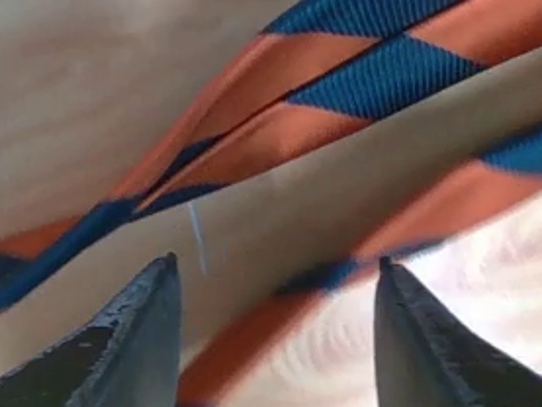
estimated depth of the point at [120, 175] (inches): 6.6
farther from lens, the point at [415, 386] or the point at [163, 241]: point at [163, 241]
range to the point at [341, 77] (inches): 6.4
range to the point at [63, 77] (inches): 6.1
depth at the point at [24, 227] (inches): 6.7
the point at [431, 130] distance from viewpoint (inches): 7.1
